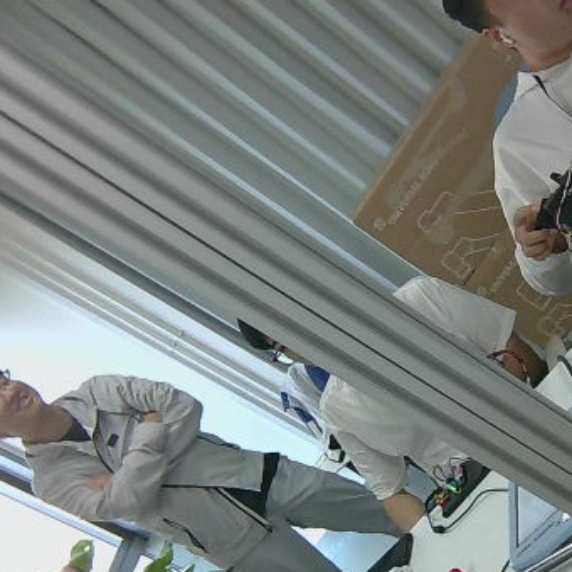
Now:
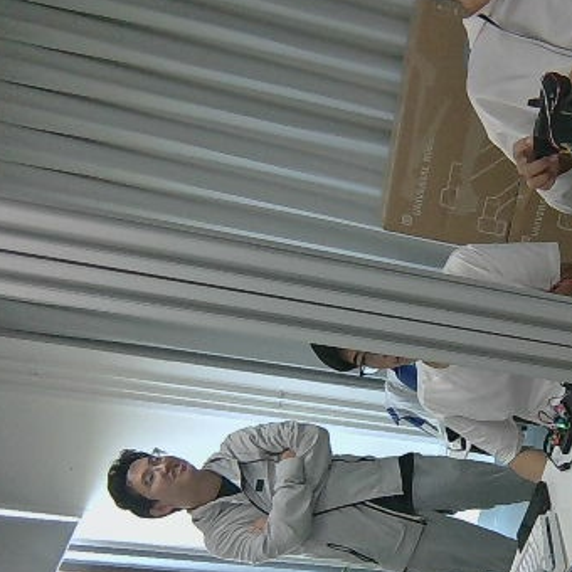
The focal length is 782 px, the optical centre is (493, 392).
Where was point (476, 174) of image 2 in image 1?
[463, 211]
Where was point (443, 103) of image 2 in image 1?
[459, 133]
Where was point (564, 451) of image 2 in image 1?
[444, 514]
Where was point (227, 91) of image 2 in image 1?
[258, 27]
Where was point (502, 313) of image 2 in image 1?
[468, 381]
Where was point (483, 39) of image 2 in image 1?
[529, 98]
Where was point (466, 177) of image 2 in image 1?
[452, 210]
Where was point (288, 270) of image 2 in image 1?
[271, 247]
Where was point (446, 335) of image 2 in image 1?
[404, 380]
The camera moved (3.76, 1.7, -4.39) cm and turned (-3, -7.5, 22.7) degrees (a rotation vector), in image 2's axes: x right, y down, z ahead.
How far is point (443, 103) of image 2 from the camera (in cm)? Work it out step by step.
Same point in image 1: (459, 133)
Lens distortion: small
Without the rotation = (459, 133) rotated by (3, 7.5, -22.7) degrees = (452, 103)
Disparity in x = 452 − 443 = 9 px, too small to triangulate
Estimated depth ≈ 282.6 cm
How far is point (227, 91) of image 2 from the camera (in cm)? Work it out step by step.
Same point in image 1: (258, 27)
Lens distortion: small
Without the rotation = (258, 27) rotated by (3, 7.5, -22.7) degrees = (233, 91)
Disparity in x = 233 − 227 = 6 px, too small to triangulate
Estimated depth ≈ 309.9 cm
